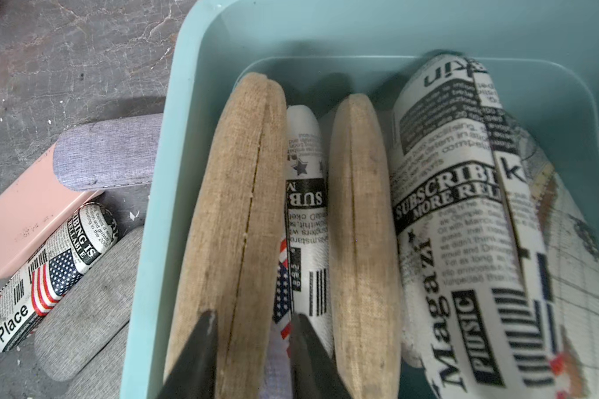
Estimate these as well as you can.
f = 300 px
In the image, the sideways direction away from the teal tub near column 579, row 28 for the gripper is left.
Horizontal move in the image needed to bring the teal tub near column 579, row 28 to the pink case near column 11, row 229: left.
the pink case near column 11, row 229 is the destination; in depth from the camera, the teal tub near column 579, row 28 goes farther
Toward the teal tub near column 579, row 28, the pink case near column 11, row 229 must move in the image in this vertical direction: up.
